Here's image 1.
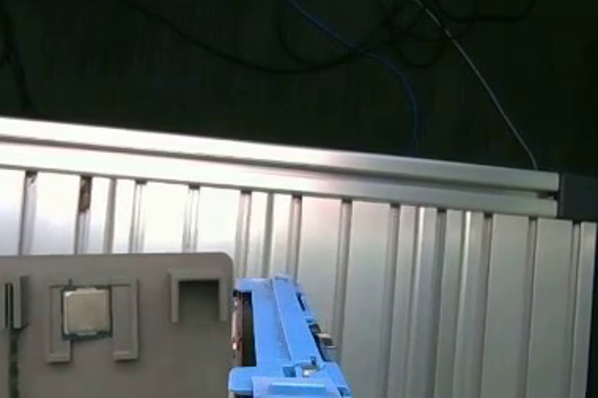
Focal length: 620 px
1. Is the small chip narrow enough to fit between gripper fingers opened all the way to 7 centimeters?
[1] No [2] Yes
[2]
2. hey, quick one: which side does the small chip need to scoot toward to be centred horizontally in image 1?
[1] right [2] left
[1]
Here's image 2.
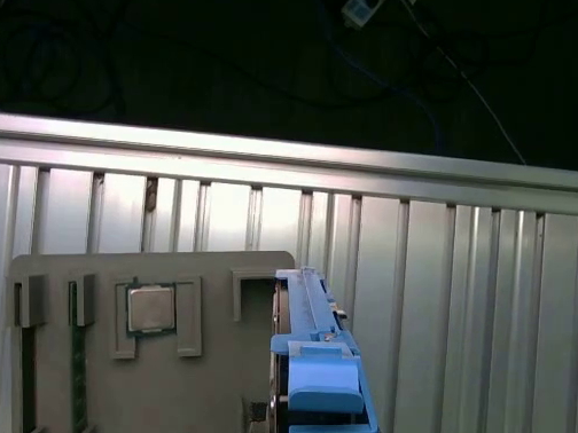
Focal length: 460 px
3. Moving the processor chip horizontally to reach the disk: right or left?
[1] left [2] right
[2]
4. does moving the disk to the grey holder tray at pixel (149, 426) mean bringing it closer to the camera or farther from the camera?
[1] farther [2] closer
[1]
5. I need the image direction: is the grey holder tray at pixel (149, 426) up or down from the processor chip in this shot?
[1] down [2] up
[1]
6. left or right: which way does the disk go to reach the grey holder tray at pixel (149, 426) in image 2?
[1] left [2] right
[1]
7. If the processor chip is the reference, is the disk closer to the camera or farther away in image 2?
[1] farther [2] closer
[2]
